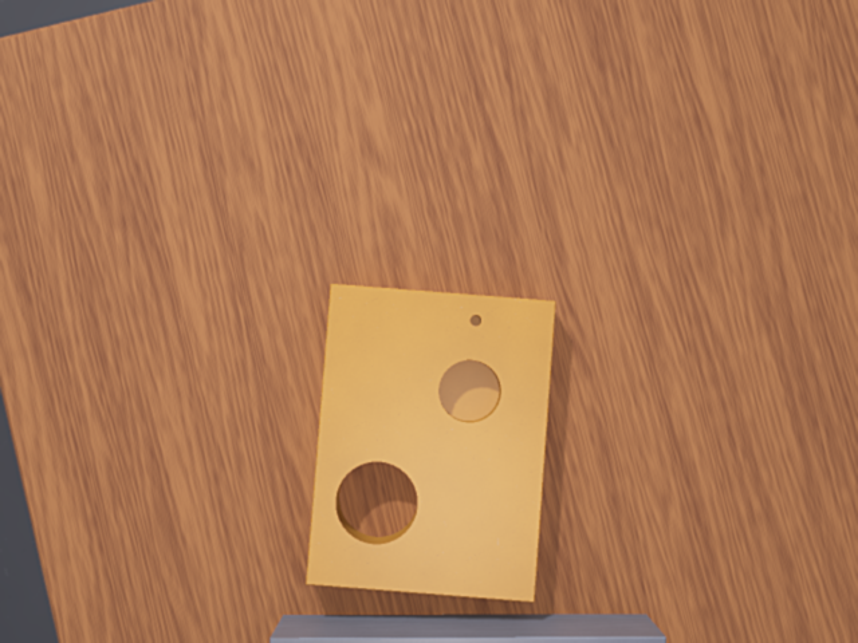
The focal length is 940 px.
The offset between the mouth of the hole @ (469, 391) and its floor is 0.5in.
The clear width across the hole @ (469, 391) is 1.1in.
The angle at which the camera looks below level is 87 deg.
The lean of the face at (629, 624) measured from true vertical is 0 deg.
